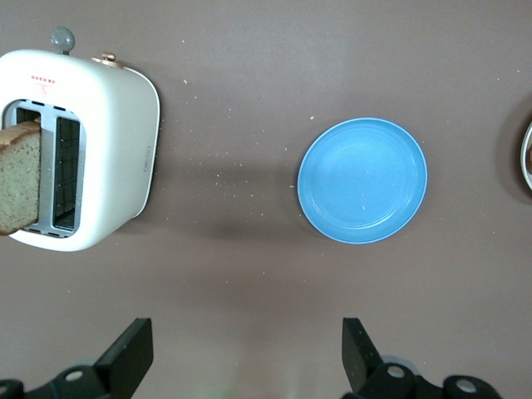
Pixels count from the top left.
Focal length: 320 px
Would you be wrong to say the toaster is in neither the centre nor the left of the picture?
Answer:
Yes.
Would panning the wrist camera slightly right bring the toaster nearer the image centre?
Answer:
No.
